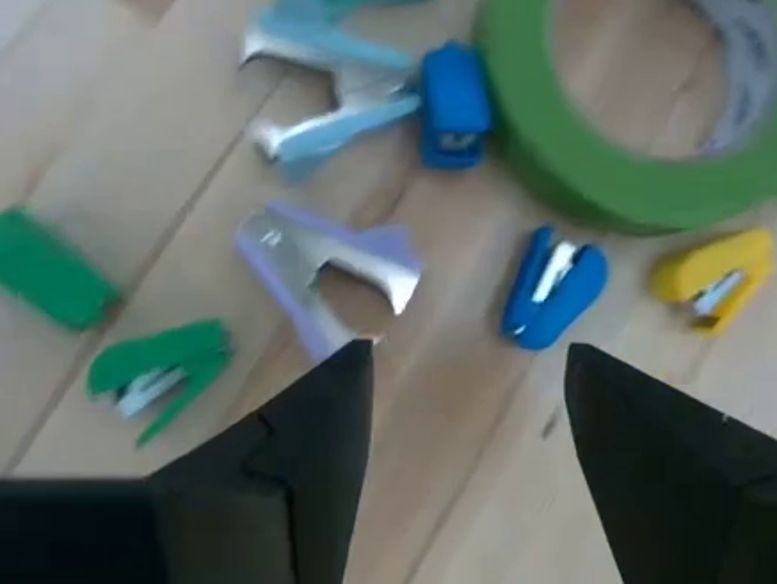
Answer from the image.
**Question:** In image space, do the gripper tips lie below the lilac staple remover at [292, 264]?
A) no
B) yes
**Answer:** B

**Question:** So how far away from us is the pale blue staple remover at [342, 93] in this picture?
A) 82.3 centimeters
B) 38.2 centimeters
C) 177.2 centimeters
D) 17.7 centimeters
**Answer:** D

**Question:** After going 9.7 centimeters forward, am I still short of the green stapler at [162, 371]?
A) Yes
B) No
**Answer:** B

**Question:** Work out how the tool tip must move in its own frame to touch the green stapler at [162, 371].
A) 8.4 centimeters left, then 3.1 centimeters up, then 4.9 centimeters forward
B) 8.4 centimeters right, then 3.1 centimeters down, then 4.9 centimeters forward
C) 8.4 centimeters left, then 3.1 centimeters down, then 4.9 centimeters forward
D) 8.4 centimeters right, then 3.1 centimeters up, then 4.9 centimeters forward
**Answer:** C

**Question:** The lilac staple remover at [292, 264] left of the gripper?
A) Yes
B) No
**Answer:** A

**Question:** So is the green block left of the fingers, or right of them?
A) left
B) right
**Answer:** A

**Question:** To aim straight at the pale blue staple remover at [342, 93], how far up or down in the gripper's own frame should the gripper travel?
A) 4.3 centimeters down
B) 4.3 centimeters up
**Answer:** B

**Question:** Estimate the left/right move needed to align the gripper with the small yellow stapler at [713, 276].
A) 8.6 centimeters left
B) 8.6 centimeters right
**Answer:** B

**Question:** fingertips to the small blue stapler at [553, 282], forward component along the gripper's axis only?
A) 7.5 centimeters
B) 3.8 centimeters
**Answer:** A

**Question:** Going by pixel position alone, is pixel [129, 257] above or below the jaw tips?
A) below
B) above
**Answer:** B

